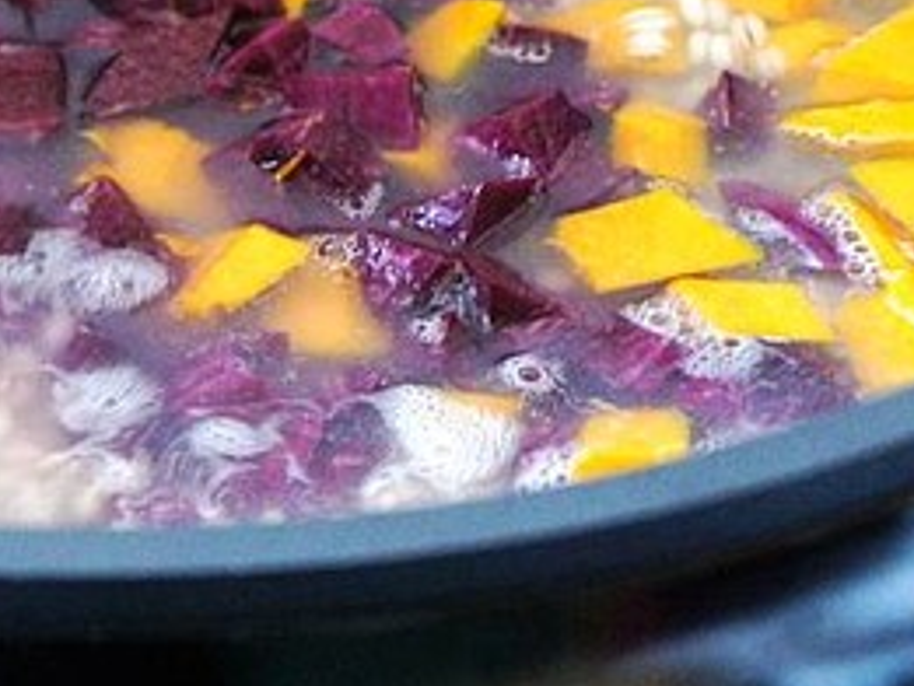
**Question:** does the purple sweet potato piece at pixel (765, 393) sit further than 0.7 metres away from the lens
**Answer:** No.

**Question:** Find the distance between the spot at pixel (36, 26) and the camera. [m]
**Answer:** 0.465 metres.

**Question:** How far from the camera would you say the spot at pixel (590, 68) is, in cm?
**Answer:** 46.1 centimetres.

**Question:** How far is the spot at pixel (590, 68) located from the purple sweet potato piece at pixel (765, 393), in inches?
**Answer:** 2.2 inches.

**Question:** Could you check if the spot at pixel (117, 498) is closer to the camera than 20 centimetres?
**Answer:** No.

